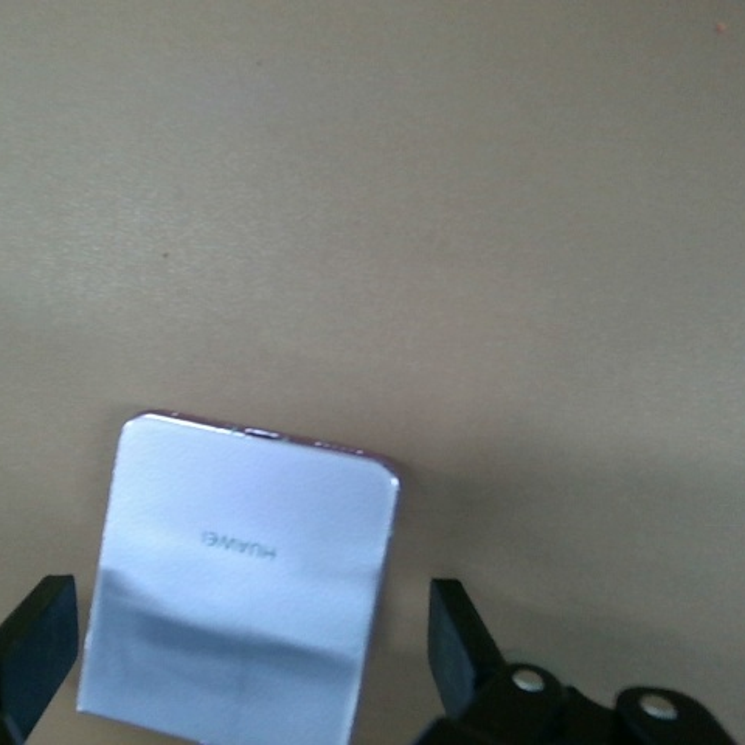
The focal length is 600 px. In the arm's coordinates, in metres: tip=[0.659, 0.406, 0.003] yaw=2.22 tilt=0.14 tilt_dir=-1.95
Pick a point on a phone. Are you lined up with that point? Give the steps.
Phone: pixel (241, 582)
Spot straight below the gripper: (259, 593)
Gap right in the image ≈ -0.004 m
Gap up in the image ≈ 0.006 m
Image right, in the arm's axes = (cos(yaw), sin(yaw)) = (cos(2.22), sin(2.22)) = (-0.605, 0.797)
Image up, in the arm's axes = (-sin(yaw), cos(yaw)) = (-0.797, -0.605)
Move = gap right × image right + gap up × image up = -0.004 × (-0.605, 0.797) + 0.006 × (-0.797, -0.605) = (-0.002, -0.007) m
Goal = tip + move = (0.659, 0.406) + (-0.002, -0.007) = (0.657, 0.399) m
Distance to move = √((-0.002)² + (-0.007)²) = 0.007 m
Lined up (within 0.02 m)? 0.007 < 0.02, so yes
